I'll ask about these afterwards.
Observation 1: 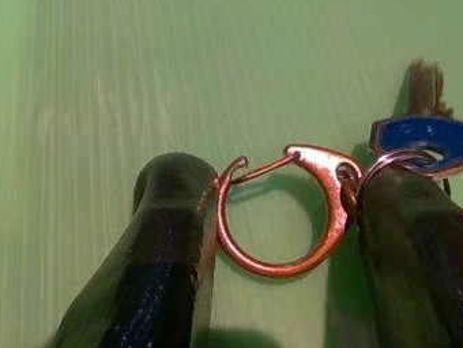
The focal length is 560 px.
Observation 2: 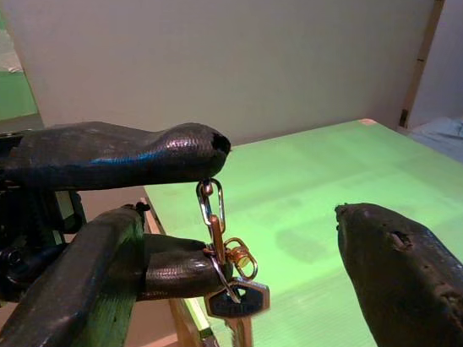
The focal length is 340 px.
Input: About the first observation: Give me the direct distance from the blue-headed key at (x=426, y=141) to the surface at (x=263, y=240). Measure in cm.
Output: 4.0 cm
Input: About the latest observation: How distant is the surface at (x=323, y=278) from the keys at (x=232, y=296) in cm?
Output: 28.3 cm
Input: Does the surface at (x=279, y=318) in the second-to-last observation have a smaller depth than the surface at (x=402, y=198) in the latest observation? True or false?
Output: True
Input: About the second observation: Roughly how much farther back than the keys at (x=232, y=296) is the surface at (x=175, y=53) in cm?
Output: 39.8 cm
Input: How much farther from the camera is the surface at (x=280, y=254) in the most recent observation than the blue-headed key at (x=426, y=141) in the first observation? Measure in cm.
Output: 28.1 cm
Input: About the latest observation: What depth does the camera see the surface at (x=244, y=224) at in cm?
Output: 43.9 cm
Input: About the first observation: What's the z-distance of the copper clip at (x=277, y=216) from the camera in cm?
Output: 11.9 cm
